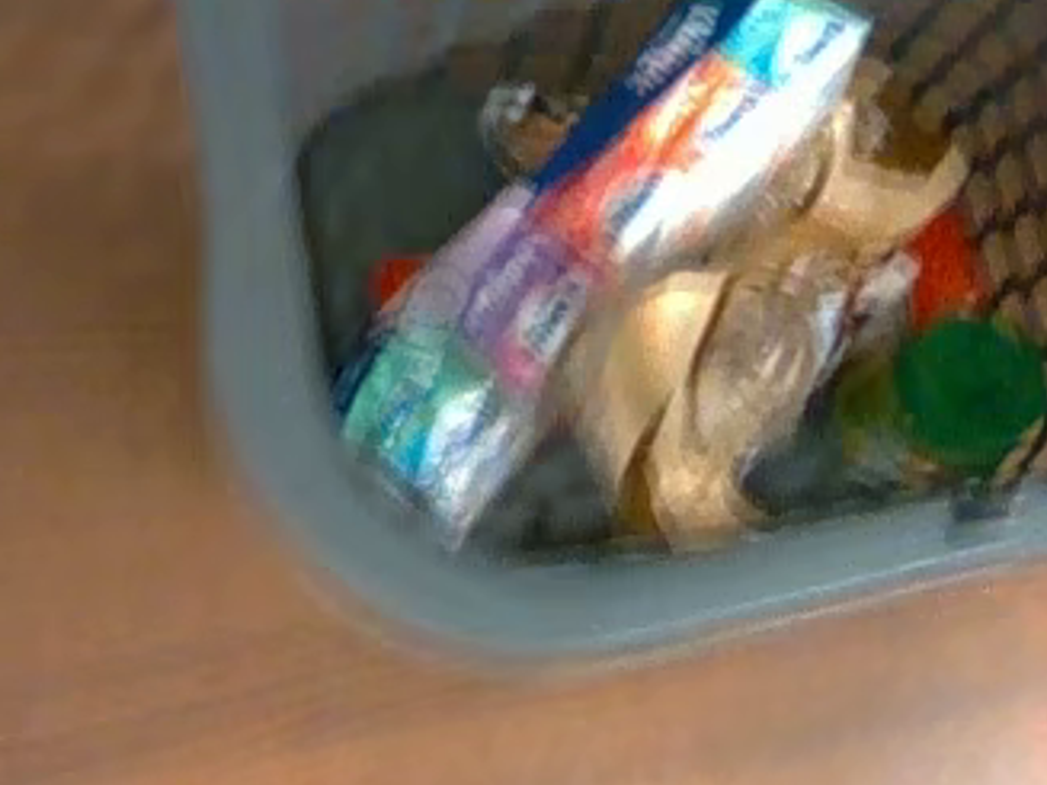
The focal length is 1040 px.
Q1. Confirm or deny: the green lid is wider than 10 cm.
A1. no

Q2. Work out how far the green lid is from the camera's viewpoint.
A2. 46.8 cm.

